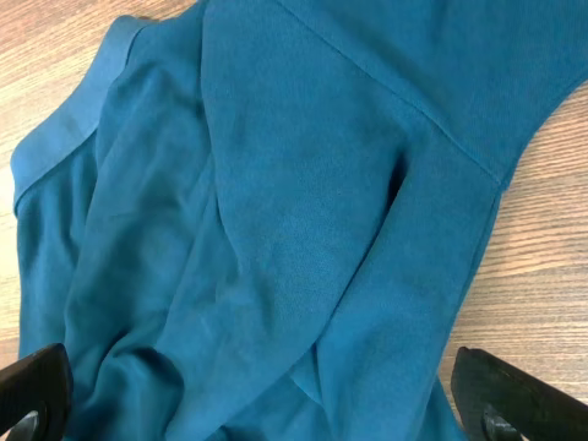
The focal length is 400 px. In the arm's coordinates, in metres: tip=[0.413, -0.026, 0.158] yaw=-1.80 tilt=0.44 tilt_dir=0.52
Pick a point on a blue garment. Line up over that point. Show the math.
Blue garment: pixel (265, 170)
Going straight down, the gripper lands at: (351, 248)
Offset right in the picture ~ -0.056 m
Offset up in the picture ~ 0.048 m
Picture right, in the arm's axes = (cos(yaw), sin(yaw)) = (cos(-1.80), sin(-1.80)) = (-0.227, -0.974)
Picture up, in the arm's axes = (-sin(yaw), cos(yaw)) = (0.974, -0.227)
Move = offset right * picture right + offset up * picture up = -0.056 * (-0.227, -0.974) + 0.048 * (0.974, -0.227) = (0.059, 0.044) m
New position = tip + move = (0.413, -0.026) + (0.059, 0.044) = (0.472, 0.018) m
Length of the move = sqrt(0.059**2 + 0.044**2) = 0.074 m
Lined up to begin with (within 0.02 m)? 0.074 >= 0.02, so no
